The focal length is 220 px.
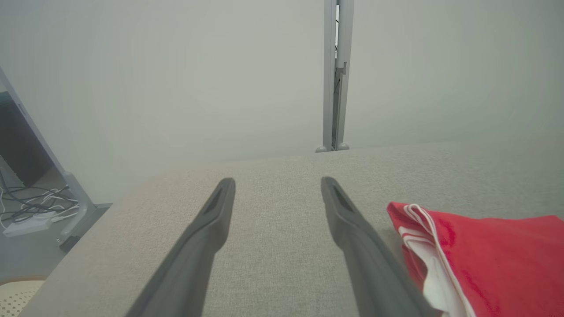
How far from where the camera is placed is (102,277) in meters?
0.247

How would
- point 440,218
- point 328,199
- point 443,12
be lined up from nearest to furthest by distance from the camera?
1. point 328,199
2. point 440,218
3. point 443,12

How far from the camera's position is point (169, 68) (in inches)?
24.67

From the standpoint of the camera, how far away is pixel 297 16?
1.850 feet

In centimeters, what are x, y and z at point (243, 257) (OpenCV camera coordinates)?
(-4.5, 10.4, 24.6)

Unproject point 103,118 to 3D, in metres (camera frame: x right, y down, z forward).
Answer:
(-0.602, -0.164, 0.702)

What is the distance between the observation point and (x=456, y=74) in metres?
0.637

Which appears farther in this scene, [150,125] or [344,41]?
[150,125]

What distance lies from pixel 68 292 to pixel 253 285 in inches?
8.78

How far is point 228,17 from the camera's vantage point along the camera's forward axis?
22.20 inches

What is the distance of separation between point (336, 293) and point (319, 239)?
64 mm

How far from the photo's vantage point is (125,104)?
2.228 ft

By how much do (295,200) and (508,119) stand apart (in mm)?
873

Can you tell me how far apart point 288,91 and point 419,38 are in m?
0.397

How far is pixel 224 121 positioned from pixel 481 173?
65.8cm

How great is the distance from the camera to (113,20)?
560 millimetres

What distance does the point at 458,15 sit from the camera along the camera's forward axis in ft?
1.830

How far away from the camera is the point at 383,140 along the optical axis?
29.81 inches

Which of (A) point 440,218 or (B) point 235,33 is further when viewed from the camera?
(B) point 235,33

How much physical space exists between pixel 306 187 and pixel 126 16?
26.32 inches

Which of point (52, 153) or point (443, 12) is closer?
point (443, 12)

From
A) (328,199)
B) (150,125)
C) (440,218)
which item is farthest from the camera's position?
(150,125)

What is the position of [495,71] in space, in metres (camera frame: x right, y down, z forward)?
(0.652, -0.293, 0.628)
